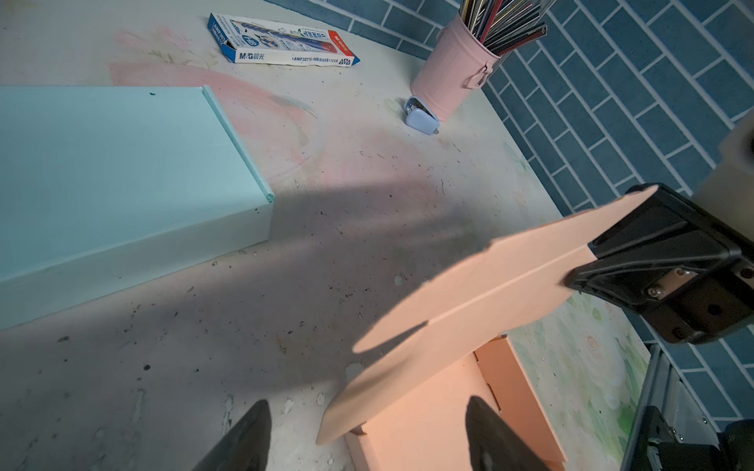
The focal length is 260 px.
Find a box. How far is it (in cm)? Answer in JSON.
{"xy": [263, 41], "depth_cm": 30.3}
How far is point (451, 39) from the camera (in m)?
0.404
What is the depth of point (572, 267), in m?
0.180
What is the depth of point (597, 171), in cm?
60.0
